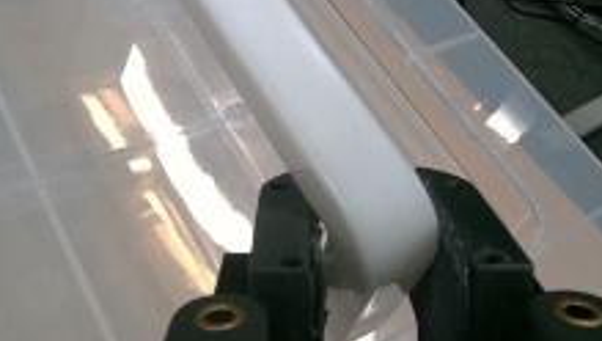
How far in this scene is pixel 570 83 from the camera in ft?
5.093

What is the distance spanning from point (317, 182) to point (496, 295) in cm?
3.3

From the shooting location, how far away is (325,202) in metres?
0.096

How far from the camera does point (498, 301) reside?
7.9 centimetres

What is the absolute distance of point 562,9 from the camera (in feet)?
5.648

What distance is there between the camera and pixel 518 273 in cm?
7.8

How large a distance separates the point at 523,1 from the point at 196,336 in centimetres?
182.3

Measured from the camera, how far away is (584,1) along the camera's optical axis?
5.806ft

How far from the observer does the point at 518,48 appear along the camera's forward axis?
157.7cm

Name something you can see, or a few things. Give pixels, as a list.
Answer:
- white handle (295, 75)

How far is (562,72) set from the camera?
1.568 metres

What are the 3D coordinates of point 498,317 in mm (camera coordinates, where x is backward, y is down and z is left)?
(-80, 20, -27)

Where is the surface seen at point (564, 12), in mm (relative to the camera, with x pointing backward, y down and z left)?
(-1720, -459, -768)

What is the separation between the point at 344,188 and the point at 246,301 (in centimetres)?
2.7
